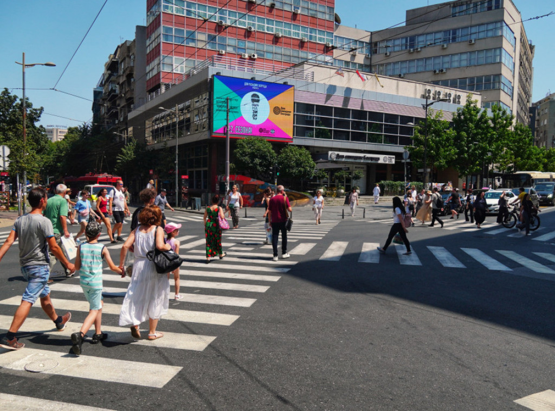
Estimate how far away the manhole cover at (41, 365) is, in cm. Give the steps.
Endpoints: (24, 368), (59, 363)
Actual span: about 35.2 cm
Span in the image = sqrt((59 - 24)^2 + (368 - 363)^2) = 35 px
Focal length: about 430 px
Distance = focal length * actual span / span in the image = 430 * 35.2 / 35 = 432.5 cm
